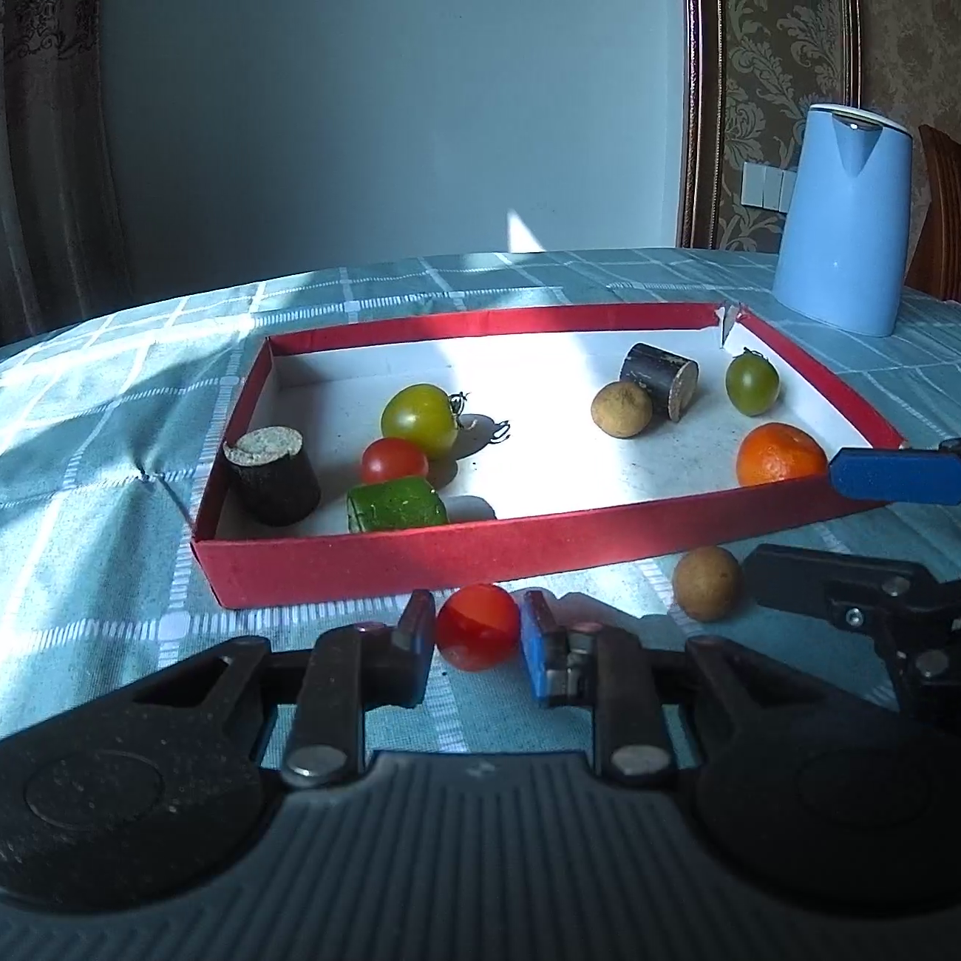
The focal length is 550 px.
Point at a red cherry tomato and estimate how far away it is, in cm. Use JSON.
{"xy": [477, 627], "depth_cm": 13.9}
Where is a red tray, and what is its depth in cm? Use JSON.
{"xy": [422, 551], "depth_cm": 17.5}
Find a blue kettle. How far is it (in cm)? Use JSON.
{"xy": [845, 222], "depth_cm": 40.9}
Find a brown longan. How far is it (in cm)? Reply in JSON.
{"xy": [707, 582], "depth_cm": 16.9}
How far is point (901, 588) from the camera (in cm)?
9.7
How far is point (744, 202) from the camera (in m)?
0.898
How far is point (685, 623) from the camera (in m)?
0.176
